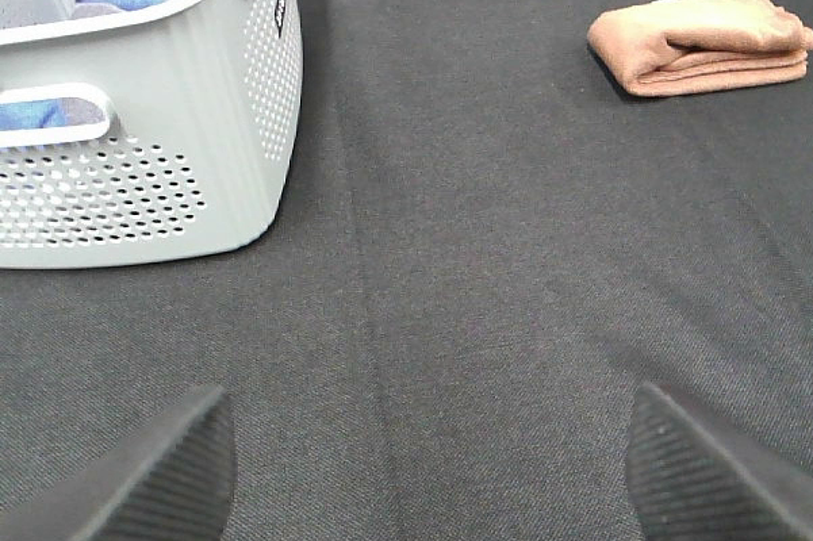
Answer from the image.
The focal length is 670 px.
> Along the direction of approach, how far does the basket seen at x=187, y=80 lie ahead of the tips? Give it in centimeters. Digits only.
27.5
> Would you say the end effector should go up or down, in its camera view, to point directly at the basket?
up
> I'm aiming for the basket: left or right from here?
left
